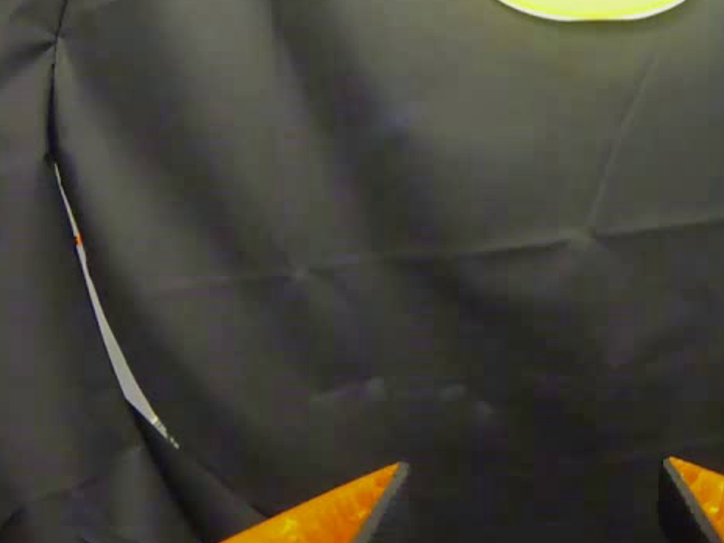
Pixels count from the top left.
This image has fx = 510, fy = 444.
farther from camera (the spot at x=573, y=542 vs the spot at x=701, y=403):
spot at x=573, y=542
lens-to-spot at x=634, y=236 distance (m):
0.52
greater camera distance (the spot at x=573, y=42, the spot at x=640, y=440):
spot at x=640, y=440
estimated depth of the spot at x=687, y=350 (m):
0.54
distance from camera to the spot at x=364, y=326 (m):
0.60
